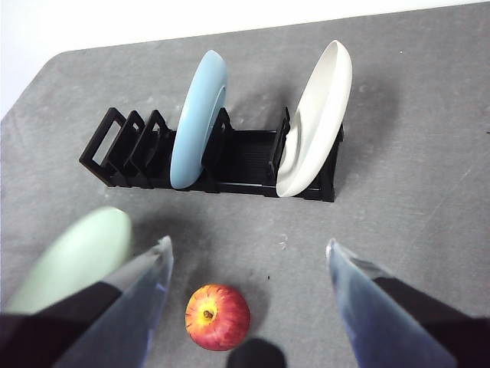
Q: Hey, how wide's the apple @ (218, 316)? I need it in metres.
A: 0.073 metres
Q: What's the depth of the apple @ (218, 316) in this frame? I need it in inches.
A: 14.6 inches
